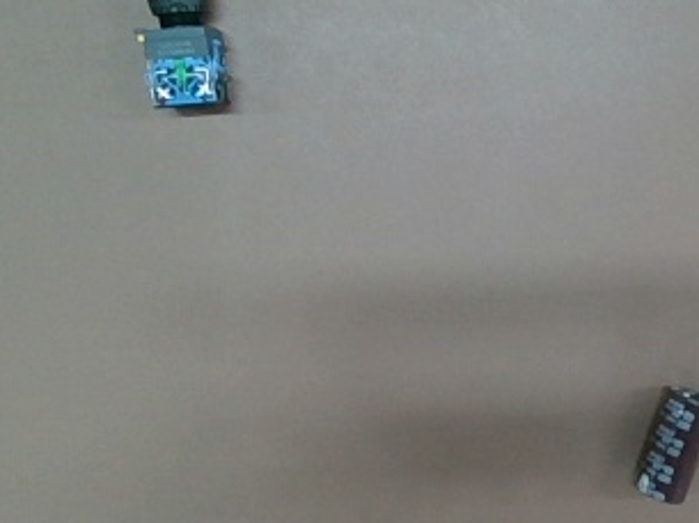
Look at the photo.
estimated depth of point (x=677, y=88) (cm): 46.4
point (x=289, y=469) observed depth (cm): 52.7
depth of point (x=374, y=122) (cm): 49.2
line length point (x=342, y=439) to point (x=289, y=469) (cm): 3.7
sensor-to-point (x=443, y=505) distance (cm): 51.7
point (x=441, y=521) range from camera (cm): 51.9
